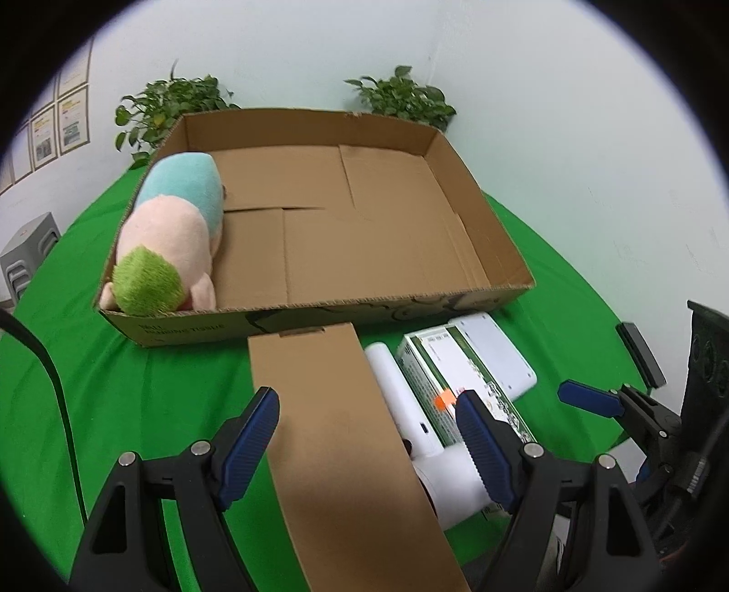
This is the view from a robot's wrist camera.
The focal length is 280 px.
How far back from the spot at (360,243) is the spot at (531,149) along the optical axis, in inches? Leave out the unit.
10.7

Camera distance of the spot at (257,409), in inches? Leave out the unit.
3.7

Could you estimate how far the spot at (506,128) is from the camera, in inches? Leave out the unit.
26.9

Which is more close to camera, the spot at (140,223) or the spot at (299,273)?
spot at (140,223)

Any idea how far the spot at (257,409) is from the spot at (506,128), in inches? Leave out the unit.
39.7

